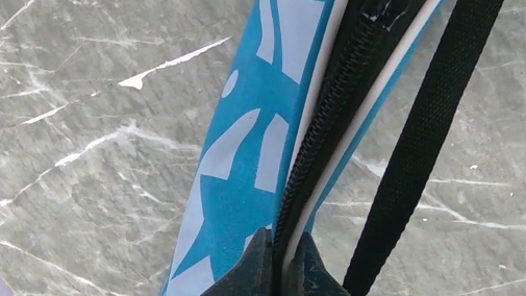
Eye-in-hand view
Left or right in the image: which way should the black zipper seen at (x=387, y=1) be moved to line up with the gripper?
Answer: Left
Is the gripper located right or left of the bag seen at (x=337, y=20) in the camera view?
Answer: Left
